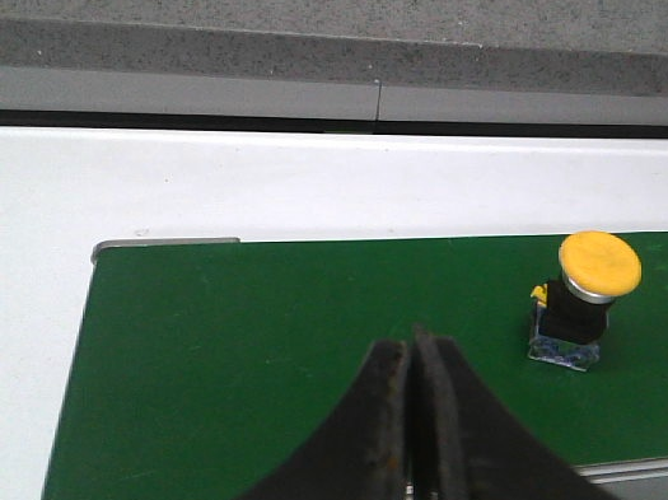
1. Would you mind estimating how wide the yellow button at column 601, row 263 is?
I'd say 3.7 cm.
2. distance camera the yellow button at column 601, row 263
That's 29.4 cm.
